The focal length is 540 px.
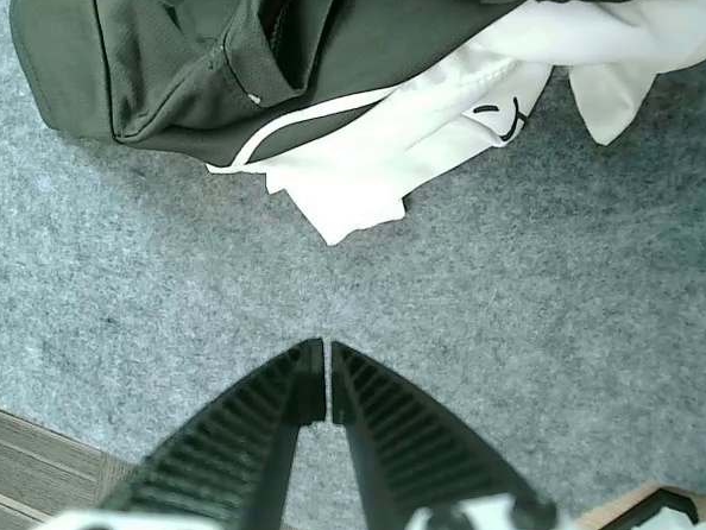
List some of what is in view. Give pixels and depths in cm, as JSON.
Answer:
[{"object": "dark green shirt", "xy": [272, 60], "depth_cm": 18.6}, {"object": "white shirt", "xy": [437, 118], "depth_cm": 19.9}]

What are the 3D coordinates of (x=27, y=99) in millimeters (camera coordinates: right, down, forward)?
(-167, -85, 276)

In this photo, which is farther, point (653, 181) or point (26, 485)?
point (26, 485)

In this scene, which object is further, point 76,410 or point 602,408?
point 76,410

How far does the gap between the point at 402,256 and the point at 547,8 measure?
114mm

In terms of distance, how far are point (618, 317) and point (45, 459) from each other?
1308 millimetres

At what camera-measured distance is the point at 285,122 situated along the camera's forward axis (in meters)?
0.205

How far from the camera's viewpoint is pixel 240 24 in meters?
0.181

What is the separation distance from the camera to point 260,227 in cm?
25.9

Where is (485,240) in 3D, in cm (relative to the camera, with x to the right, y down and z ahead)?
(5.8, -1.1, 23.6)

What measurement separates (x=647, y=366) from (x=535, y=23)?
0.148 metres

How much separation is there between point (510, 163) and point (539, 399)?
0.106 m

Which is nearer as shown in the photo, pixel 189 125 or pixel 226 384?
pixel 189 125

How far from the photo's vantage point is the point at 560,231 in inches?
8.97

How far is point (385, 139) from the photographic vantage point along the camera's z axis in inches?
8.13

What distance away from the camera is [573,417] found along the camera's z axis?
0.240 meters

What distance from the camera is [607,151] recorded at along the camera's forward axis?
21.9 centimetres

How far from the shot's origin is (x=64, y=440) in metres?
1.173
